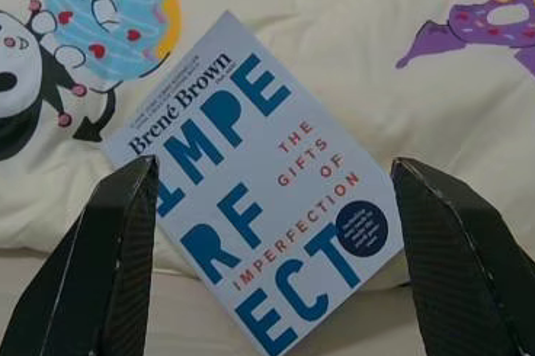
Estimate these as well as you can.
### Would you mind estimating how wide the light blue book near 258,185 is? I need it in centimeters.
13.5 cm

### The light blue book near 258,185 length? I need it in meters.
0.191 m

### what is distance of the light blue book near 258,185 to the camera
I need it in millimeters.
397 mm

